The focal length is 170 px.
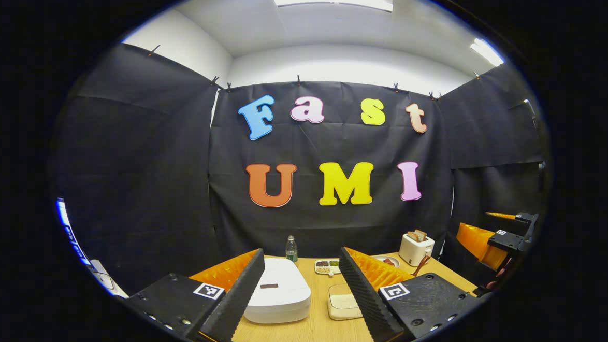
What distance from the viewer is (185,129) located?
81.1 cm

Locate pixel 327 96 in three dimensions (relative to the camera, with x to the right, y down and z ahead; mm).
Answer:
(164, -618, 1088)

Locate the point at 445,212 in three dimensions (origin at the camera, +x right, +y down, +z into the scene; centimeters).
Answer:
(100.1, 31.8, 81.0)

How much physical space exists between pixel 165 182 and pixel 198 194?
255mm

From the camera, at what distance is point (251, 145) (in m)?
1.096

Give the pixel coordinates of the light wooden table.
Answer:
(314, 335)

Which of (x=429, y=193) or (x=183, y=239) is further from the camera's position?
(x=429, y=193)

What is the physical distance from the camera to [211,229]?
91.8 centimetres

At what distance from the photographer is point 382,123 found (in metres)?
1.009

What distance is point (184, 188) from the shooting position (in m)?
0.785

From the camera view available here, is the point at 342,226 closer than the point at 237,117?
Yes

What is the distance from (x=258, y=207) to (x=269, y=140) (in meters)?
0.513

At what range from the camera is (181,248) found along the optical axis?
0.650 metres

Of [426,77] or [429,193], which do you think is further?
[426,77]

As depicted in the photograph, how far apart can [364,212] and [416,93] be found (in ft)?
3.707

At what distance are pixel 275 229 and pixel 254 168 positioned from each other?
1.573ft

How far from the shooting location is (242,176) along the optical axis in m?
1.059

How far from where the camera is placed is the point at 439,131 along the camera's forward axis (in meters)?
0.877
